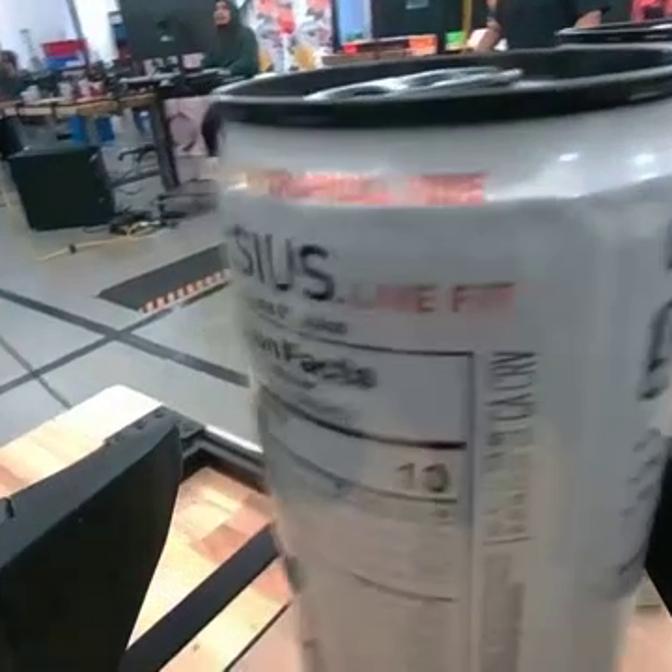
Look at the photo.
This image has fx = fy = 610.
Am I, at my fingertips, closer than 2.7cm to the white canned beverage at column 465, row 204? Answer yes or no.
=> no
